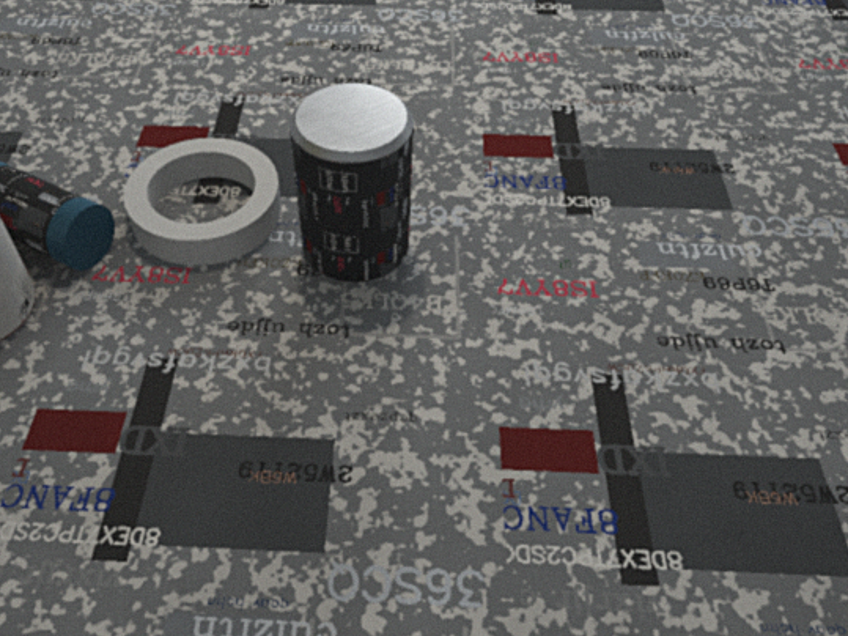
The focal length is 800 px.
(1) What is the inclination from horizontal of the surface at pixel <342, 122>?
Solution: 0°
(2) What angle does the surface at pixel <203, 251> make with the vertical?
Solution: 0°
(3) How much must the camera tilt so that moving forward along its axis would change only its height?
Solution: 40°
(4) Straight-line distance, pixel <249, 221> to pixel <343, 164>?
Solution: 0.112 meters
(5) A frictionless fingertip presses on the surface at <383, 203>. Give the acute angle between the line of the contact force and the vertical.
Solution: 90°
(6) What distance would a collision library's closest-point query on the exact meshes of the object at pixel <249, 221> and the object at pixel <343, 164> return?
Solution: 0.024 meters
